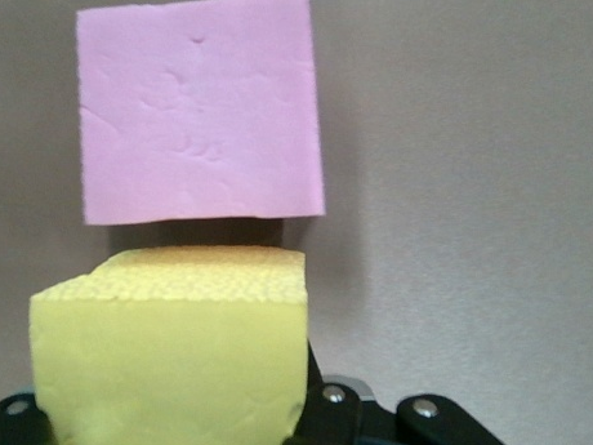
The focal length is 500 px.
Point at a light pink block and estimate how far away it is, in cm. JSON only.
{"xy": [200, 106], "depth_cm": 13.2}
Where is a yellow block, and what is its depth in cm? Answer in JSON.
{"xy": [170, 364], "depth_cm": 9.7}
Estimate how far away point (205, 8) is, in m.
0.134
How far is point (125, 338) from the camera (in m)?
0.098
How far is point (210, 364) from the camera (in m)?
0.096
